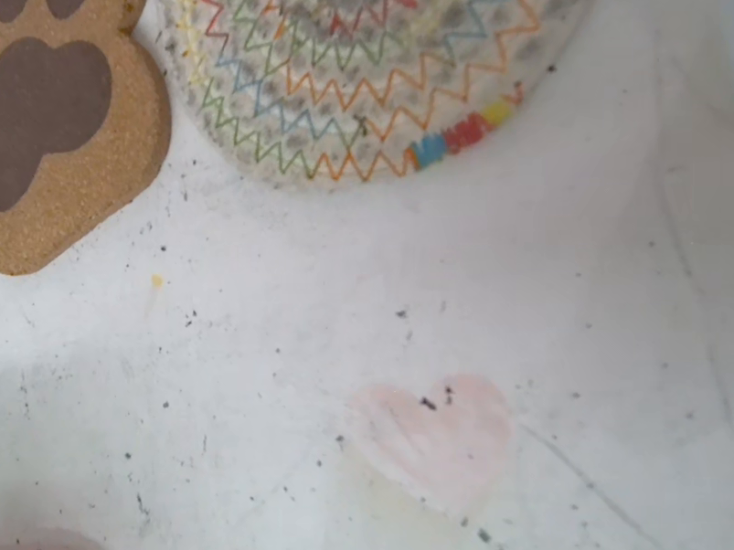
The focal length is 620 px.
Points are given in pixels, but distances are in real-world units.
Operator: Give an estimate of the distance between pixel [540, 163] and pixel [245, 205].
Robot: 7.1 centimetres.
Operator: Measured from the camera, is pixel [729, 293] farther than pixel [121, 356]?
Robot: No.
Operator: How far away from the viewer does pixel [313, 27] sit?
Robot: 15.6 centimetres.
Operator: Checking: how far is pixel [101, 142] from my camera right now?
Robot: 17.2 centimetres.
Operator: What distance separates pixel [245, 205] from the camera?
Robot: 17.0 centimetres.
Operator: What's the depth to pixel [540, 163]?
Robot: 15.3 centimetres.
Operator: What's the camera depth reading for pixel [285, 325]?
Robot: 16.9 centimetres.
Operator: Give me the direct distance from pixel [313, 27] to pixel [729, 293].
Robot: 10.1 centimetres.
